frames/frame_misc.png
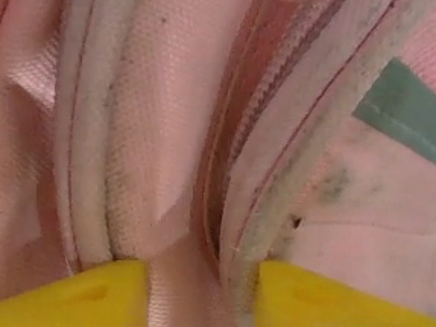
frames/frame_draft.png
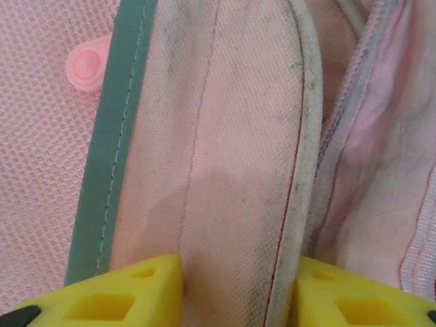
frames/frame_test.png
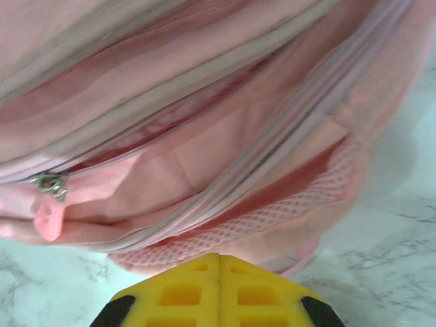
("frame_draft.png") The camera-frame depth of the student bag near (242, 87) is 8.0 cm.
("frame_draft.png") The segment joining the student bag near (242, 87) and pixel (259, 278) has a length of 4.3 cm.
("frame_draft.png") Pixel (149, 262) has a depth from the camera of 8.4 cm.
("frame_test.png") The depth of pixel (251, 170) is 12.2 cm.
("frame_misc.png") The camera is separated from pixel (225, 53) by 8.5 cm.
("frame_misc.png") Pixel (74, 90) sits 7.8 cm from the camera.
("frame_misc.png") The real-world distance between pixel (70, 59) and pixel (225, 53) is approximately 2.2 cm.
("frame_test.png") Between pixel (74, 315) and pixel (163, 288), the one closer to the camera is pixel (163, 288).
